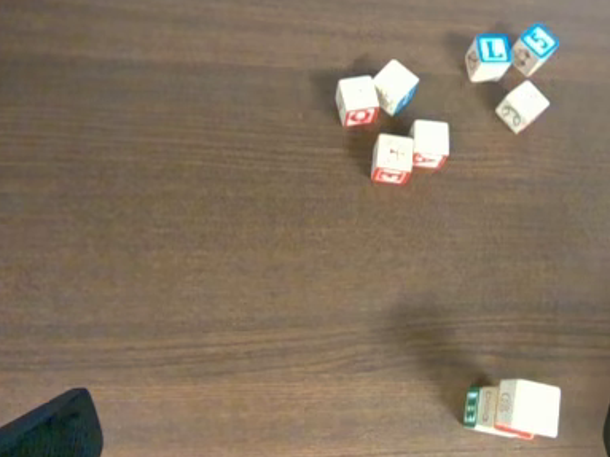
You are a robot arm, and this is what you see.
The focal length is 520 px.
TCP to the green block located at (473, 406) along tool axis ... 22.9 cm
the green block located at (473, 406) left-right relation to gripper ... Right
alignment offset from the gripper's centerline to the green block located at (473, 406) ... 9.1 cm to the right and 22.6 cm down
